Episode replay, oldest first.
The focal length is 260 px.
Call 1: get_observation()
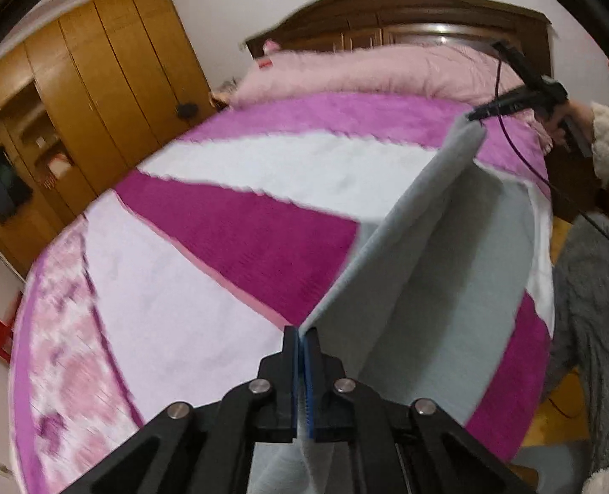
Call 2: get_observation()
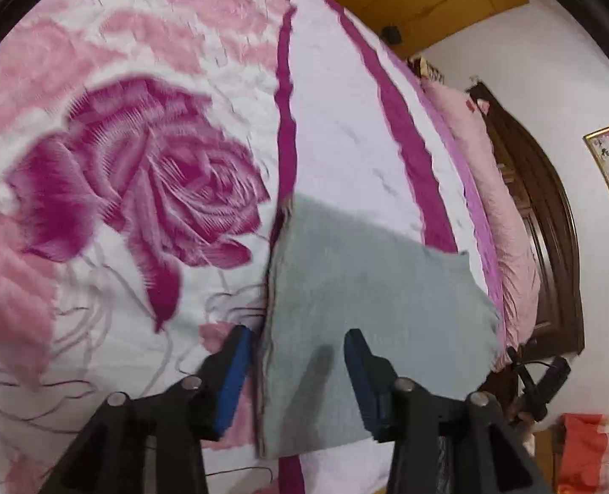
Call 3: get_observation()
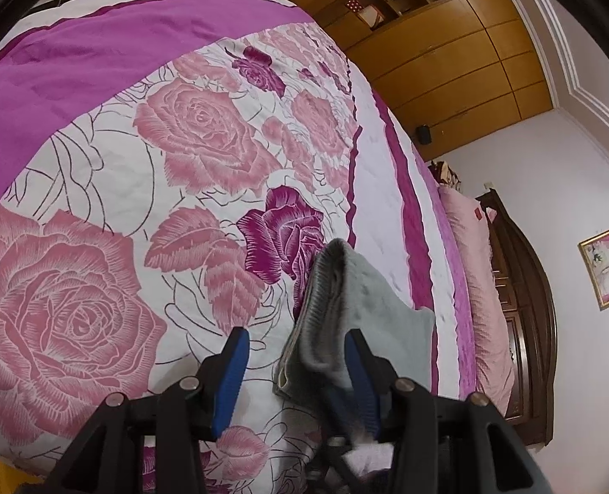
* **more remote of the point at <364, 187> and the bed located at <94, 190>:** the point at <364, 187>
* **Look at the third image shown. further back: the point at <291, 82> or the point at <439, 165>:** the point at <439, 165>
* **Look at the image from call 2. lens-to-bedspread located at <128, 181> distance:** 0.087m
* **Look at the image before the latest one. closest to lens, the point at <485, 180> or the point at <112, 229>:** the point at <112, 229>
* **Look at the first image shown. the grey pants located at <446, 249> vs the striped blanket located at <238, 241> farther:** the striped blanket
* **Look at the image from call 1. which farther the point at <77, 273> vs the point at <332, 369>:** the point at <77, 273>
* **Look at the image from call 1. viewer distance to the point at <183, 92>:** 2.207m
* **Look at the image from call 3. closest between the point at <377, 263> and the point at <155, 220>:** the point at <155, 220>
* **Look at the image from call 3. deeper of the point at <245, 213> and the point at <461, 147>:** the point at <461, 147>
